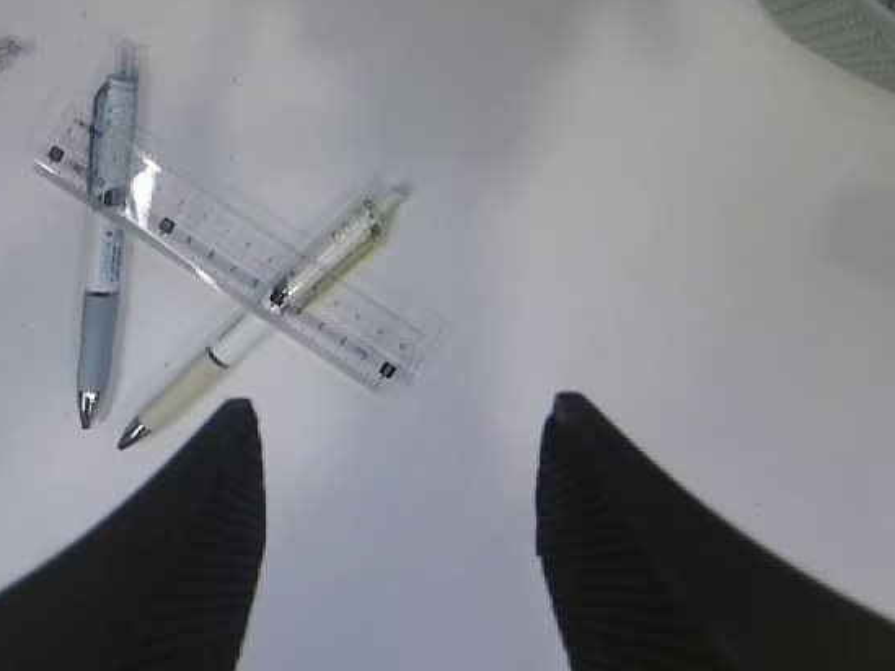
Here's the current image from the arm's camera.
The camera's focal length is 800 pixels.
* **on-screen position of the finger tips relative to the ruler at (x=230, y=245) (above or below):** below
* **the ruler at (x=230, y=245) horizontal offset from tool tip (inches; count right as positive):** -2.4
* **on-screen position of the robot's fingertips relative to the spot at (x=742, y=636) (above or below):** above
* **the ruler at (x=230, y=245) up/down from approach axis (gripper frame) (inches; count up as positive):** -2.1
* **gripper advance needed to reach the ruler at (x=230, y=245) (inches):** 7.4
